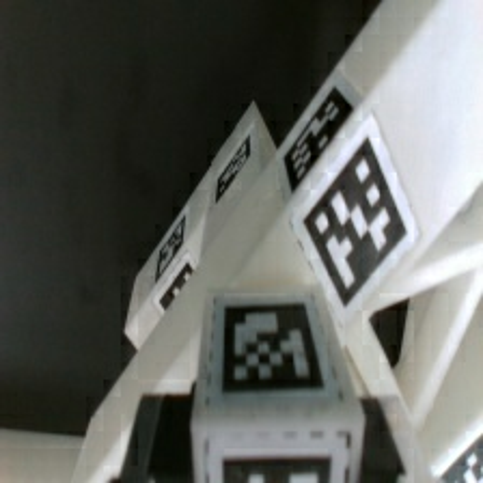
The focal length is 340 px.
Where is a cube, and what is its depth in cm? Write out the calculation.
Pixel: (274, 399)
Endpoints: (197, 388), (352, 388)
Size in pixels = 352 - 197 = 155 px
True size: about 3.0 cm
Depth = focal length * true size / size in pixels = 340 * 3.0 / 155 = 6.6 cm
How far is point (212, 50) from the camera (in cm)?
17.6
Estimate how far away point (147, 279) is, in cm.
19.3
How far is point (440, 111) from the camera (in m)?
0.090
